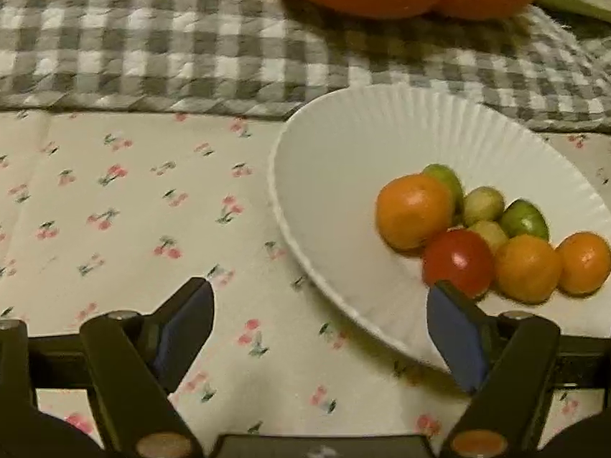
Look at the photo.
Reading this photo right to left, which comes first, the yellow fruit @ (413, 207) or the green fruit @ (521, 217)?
the green fruit
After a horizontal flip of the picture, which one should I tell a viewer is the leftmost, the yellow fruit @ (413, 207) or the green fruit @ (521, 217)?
the green fruit
